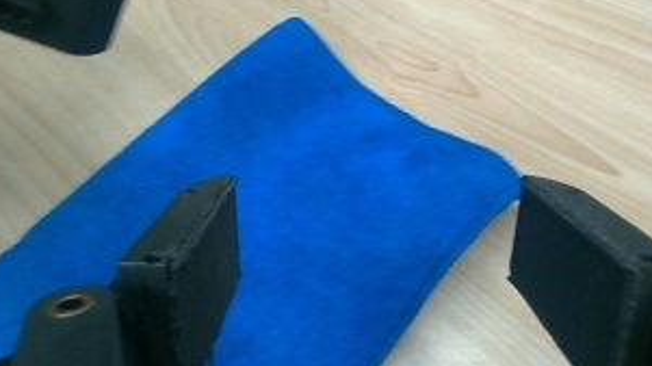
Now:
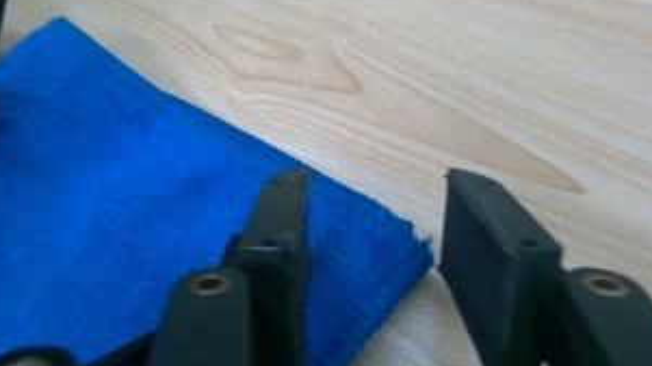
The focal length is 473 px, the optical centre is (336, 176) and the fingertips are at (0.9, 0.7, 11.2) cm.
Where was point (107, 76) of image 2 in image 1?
[323, 59]
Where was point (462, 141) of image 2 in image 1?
[543, 135]
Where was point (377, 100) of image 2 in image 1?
[488, 103]
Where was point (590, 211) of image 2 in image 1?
[622, 186]
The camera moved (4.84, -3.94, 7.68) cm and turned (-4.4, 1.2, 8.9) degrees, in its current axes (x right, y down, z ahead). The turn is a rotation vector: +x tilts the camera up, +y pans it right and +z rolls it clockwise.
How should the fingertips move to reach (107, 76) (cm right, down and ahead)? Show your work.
Same point in image 1: (323, 59)
Lens distortion: small
Without the rotation = (323, 59) rotated by (4.4, -1.2, -8.9) degrees = (291, 24)
Shift in x = 291 − 107 = 184 px
Pixels from centre = 291 − 336 = -45 px
Depth = (focal length × move right − pixels from centre × move ahead) / shift = (473 × 4.84 − (-45) × 7.68) / 184 = (2289.32 − (-345.6)) / 184 = 2634.92 / 184 = 14.3 cm
Right of the camera = (x − centre x) × depth / focal length = (107 − 336) × 14.3 / 473 = -6.9 cm
Down from the camera = (y − centre y) × depth / focal length = (76 − 176) × 14.3 / 473 = -3.0 cm
From the fingertips = (right, down, depth) − fingertips = (-6.9, -3.0, 14.3) − (0.9, 0.7, 11.2) = (-7.8, -3.7, 3.1) cm
If I closed now, would that point be between the fingertips? no
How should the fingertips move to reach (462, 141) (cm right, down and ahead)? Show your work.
Same point in image 1: (543, 135)
Lens distortion: small
Without the rotation = (543, 135) rotated by (4.4, -1.2, -8.9) degrees = (522, 68)
Shift in y = 68 − 141 = -73 px
Pixels from centre = 68 − 176 = -108 px
Depth = (focal length × move down − pixels from centre × move ahead) / shift = (473 × (-3.94) − (-108) × 7.68) / (-73) = (-1863.62 − (-829.44)) / (-73) = -1034.18 / (-73) = 14.2 cm
Right of the camera = (x − centre x) × depth / focal length = (462 − 336) × 14.2 / 473 = 3.8 cm
Down from the camera = (y − centre y) × depth / focal length = (141 − 176) × 14.2 / 473 = -1.1 cm
From the fingertips = (right, down, depth) − fingertips = (3.8, -1.1, 14.2) − (0.9, 0.7, 11.2) = (2.9, -1.8, 3.0) cm
If I closed now, would that point be between the fingertips? no
